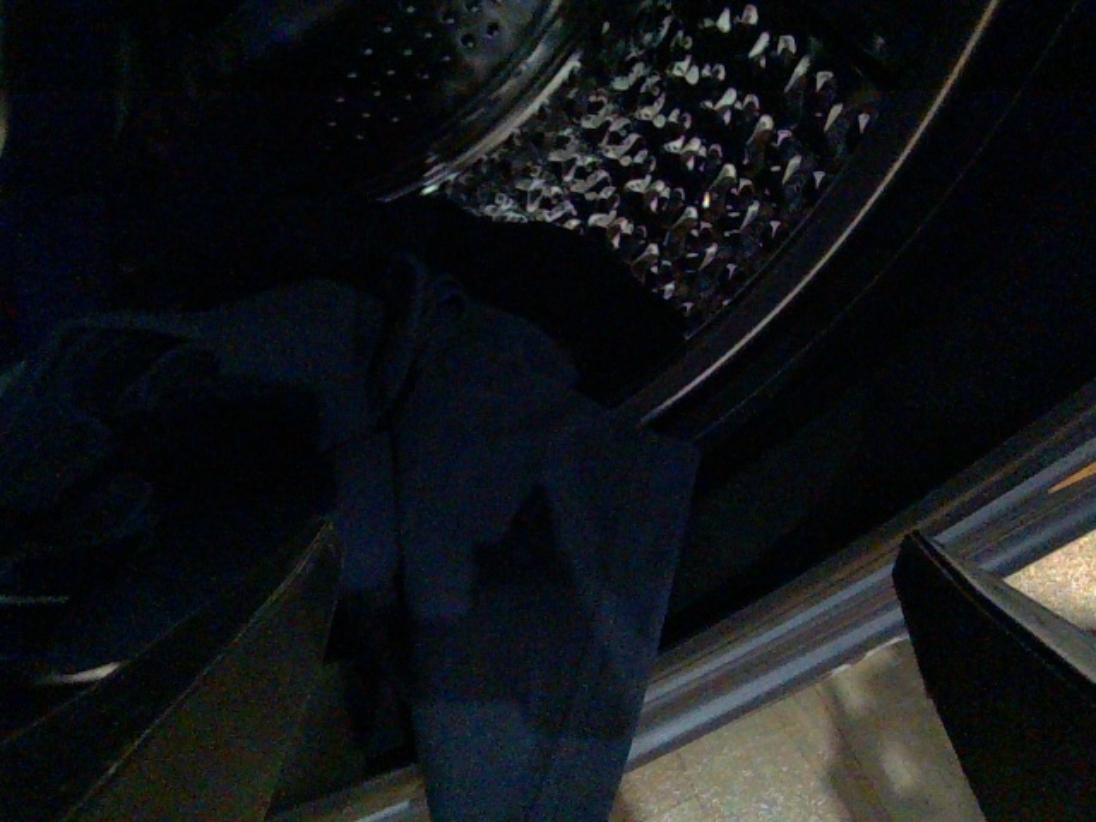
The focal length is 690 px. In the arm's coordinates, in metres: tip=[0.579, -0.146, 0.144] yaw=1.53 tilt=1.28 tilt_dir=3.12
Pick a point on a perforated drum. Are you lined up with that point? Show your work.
Perforated drum: pixel (685, 154)
Going straight down, the gripper lands at: (589, 785)
Error right in the image: about 0.071 m
Error up in the image: about 0.357 m
Image right, in the arm's axes = (cos(yaw), sin(yaw)) = (cos(1.53), sin(1.53)) = (0.041, 0.999)
Image up, in the arm's axes = (-sin(yaw), cos(yaw)) = (-0.999, 0.041)
Move = error right * image right + error up * image up = 0.071 * (0.041, 0.999) + 0.357 * (-0.999, 0.041) = (-0.354, 0.086) m
Goal = tip + move = (0.579, -0.146) + (-0.354, 0.086) = (0.225, -0.060) m
Length of the move = sqrt((-0.354)^2 + 0.086^2) = 0.364 m
Lined up (within 0.02 m)? 0.364 >= 0.02, so no
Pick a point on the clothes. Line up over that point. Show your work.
Clothes: pixel (499, 567)
Going straight down, the gripper lands at: (589, 785)
Error right in the image: about -0.026 m
Error up in the image: about 0.057 m
Image right, in the arm's axes = (cos(yaw), sin(yaw)) = (cos(1.53), sin(1.53)) = (0.041, 0.999)
Image up, in the arm's axes = (-sin(yaw), cos(yaw)) = (-0.999, 0.041)
Move = error right * image right + error up * image up = -0.026 * (0.041, 0.999) + 0.057 * (-0.999, 0.041) = (-0.058, -0.024) m
Goal = tip + move = (0.579, -0.146) + (-0.058, -0.024) = (0.521, -0.170) m
Length of the move = sqrt((-0.058)^2 + (-0.024)^2) = 0.063 m
Lined up to begin with (within 0.02 m)? 0.063 >= 0.02, so no
